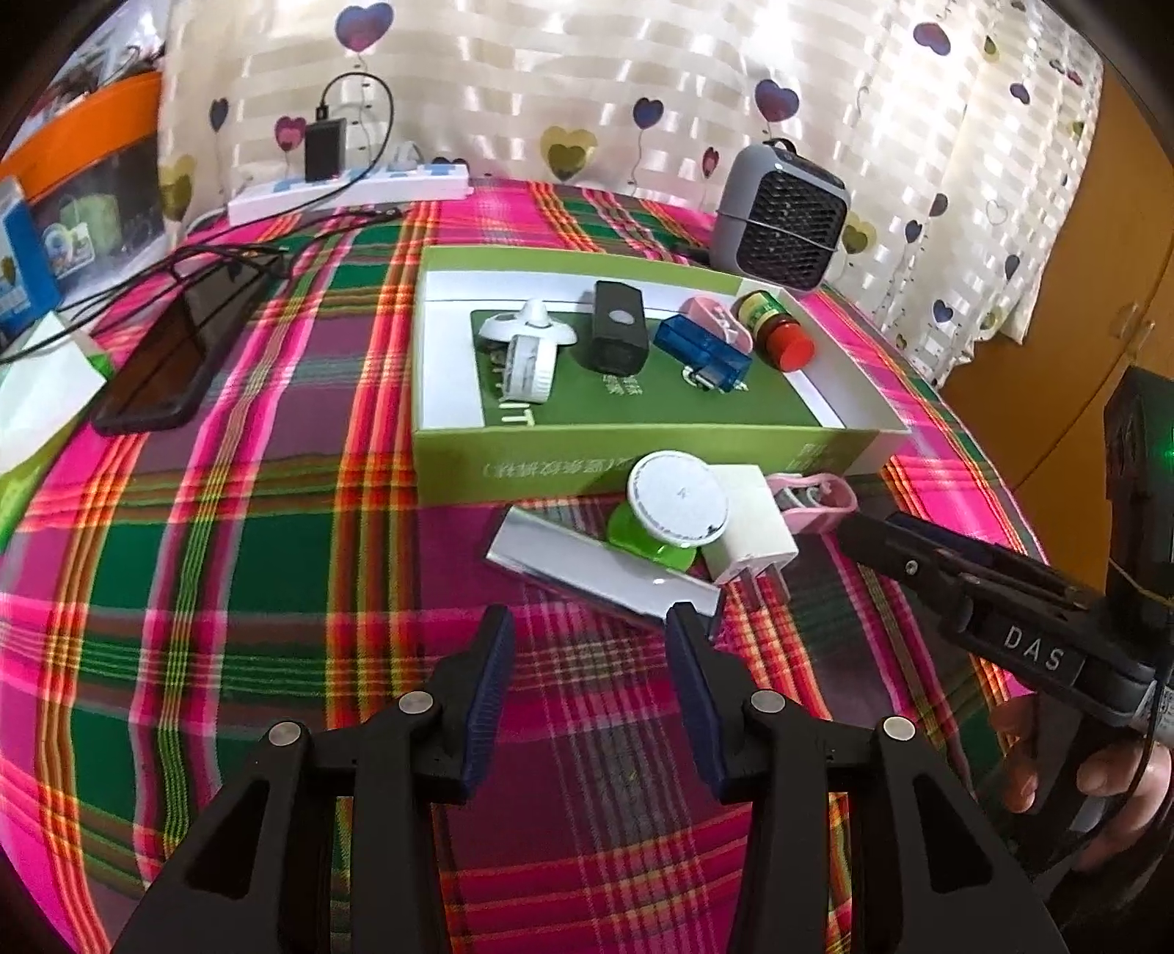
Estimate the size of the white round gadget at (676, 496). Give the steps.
Physical span ≈ 3.3 cm
Endpoints: (648, 456), (708, 543)
Span in pixels = √((708 - 648)² + (543 - 456)²) = 106 px
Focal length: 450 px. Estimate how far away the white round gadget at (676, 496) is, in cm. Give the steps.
Depth = focal length · physical span / span in pixels = 450 · 3.3 / 106 = 14.0 cm
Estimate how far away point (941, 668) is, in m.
0.15
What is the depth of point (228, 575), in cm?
11.3
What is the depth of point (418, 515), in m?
0.14
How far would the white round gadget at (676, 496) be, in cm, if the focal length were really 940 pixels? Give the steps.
Depth = focal length · physical span / span in pixels = 940 · 3.3 / 106 = 29.3 cm
